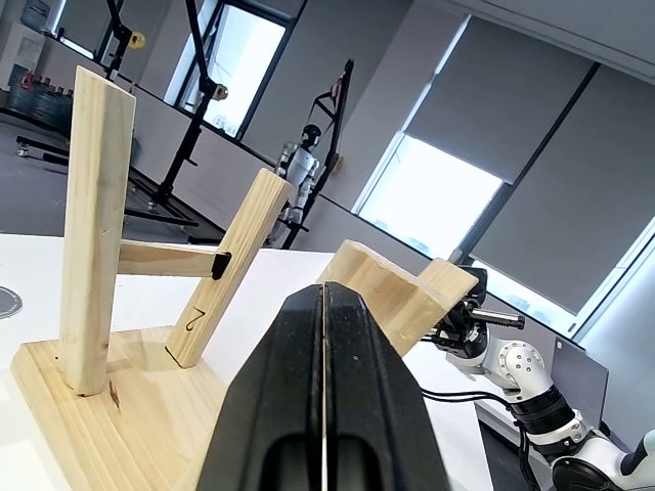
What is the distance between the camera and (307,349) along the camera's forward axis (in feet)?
0.21

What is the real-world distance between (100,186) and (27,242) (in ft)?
1.07

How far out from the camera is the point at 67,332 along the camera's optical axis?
221mm

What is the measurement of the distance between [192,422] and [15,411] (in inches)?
4.92

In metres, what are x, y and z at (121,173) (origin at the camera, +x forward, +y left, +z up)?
(0.193, 0.127, 0.059)

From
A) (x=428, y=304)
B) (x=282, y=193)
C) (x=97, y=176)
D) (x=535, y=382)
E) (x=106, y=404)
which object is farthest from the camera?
(x=535, y=382)

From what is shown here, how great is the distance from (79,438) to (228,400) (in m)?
0.22

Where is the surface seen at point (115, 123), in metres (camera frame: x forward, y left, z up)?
(0.180, 0.123, 0.084)

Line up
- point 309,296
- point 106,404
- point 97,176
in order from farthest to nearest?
point 106,404 → point 97,176 → point 309,296

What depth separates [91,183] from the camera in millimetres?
184

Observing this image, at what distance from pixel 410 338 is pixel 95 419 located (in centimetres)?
22.8

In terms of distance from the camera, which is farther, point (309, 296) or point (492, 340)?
point (492, 340)

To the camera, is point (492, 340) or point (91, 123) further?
point (492, 340)

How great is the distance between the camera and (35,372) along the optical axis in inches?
9.04

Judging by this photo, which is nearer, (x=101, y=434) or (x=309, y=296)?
(x=309, y=296)

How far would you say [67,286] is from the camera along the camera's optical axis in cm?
21.2

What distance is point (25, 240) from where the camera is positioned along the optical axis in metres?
0.40

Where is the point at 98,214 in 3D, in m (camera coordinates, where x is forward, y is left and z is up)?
(0.192, 0.141, 0.033)

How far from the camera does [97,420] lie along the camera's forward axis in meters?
0.22

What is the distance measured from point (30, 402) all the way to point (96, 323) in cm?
7.7

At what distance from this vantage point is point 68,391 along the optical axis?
9.00 inches

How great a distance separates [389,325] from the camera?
150 millimetres

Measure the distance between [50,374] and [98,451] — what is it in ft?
0.25
